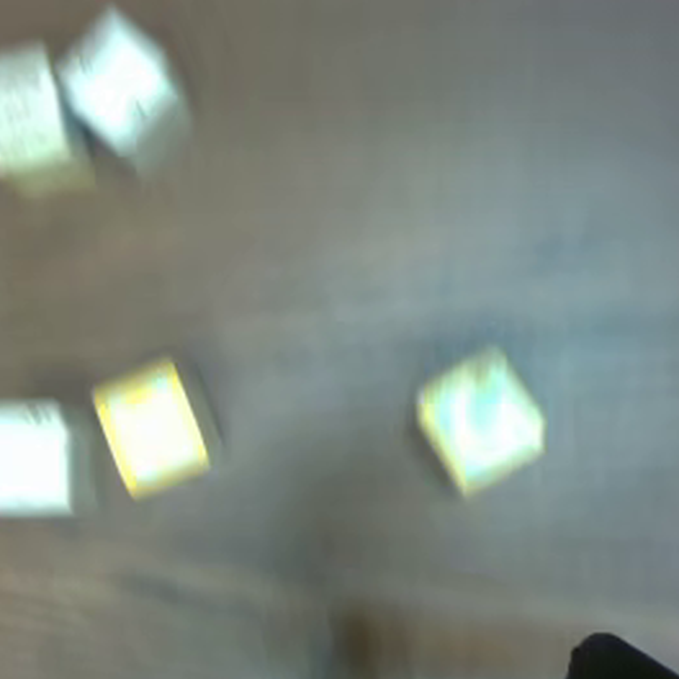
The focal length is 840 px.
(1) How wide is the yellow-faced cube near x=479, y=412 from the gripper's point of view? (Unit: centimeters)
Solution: 3.3
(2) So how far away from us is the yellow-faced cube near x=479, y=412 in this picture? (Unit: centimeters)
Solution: 25.6
